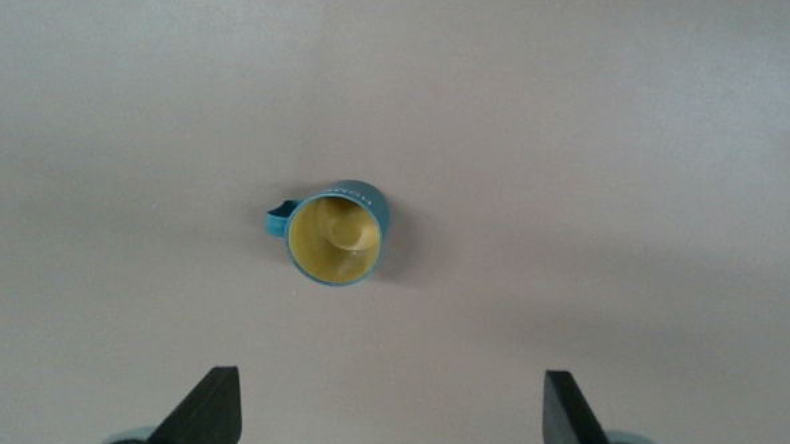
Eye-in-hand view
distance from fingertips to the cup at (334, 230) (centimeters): 37
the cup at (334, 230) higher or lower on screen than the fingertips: higher
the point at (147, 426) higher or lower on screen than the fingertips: lower
